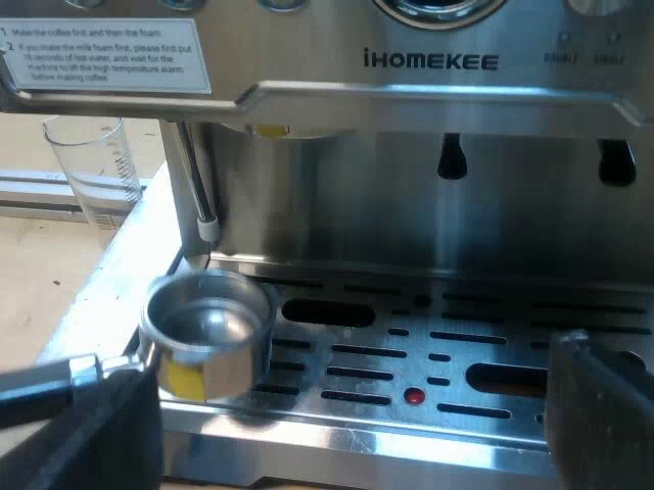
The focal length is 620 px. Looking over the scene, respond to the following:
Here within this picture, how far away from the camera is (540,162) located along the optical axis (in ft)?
1.079

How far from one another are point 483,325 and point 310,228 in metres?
0.118

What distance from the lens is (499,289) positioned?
0.376m

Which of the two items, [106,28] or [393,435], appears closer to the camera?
[106,28]

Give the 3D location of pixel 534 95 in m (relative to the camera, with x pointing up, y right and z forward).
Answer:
(0.048, 0.059, 0.188)

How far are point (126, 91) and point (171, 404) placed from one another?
17.9 cm

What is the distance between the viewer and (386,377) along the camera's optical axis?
33.6cm

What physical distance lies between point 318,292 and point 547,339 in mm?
134

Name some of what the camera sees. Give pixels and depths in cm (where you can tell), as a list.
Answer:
- glass (92, 163)
- steam wand (194, 184): 36.7 cm
- drip tray (460, 357): 33.9 cm

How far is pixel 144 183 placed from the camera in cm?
51.7

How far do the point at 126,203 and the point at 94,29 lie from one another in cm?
27.7

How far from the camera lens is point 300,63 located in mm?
193

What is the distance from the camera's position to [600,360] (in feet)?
0.302

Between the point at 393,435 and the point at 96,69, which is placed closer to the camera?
the point at 96,69

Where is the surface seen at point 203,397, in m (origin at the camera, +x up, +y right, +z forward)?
(-0.062, -0.059, 0.276)

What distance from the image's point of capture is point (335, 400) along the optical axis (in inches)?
12.71

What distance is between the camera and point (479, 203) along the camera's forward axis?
1.156ft

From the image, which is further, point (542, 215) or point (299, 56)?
point (542, 215)
